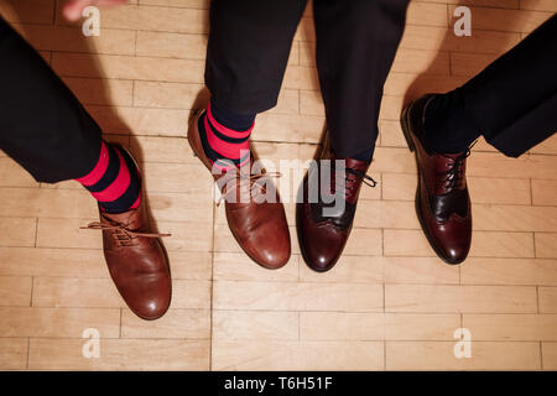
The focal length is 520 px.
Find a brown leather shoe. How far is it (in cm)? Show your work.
Position in the image: (440, 189)
Edges: (415, 102), (459, 262)
Size in the image = sqrt((459 - 415)^2 + (262 - 102)^2) = 166 px
Real size ≈ 29.6 cm
Depth = focal length * real size / size in the image = 520 * 29.6 / 166 = 92.7 cm
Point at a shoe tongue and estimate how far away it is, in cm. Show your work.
Position in the image: (123, 218)
Edges: (102, 214), (136, 219)
Size in the image = sqrt((136 - 102)^2 + (219 - 214)^2) = 34 px
Real size ≈ 5.7 cm
Depth = focal length * real size / size in the image = 520 * 5.7 / 34 = 87.2 cm
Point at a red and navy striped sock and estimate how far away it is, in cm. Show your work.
Position in the image: (114, 181)
Edges: (103, 141), (121, 212)
Size in the image = sqrt((121 - 103)^2 + (212 - 141)^2) = 73 px
Real size ≈ 11.2 cm
Depth = focal length * real size / size in the image = 520 * 11.2 / 73 = 79.8 cm
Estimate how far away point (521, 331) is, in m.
0.942
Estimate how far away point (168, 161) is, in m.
0.934
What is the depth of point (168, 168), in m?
0.933
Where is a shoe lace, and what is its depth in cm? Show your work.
Position in the image: (121, 233)
Edges: (81, 227), (171, 235)
Size in the image = sqrt((171 - 81)^2 + (235 - 227)^2) = 90 px
Real size ≈ 15.1 cm
Depth = focal length * real size / size in the image = 520 * 15.1 / 90 = 87.2 cm
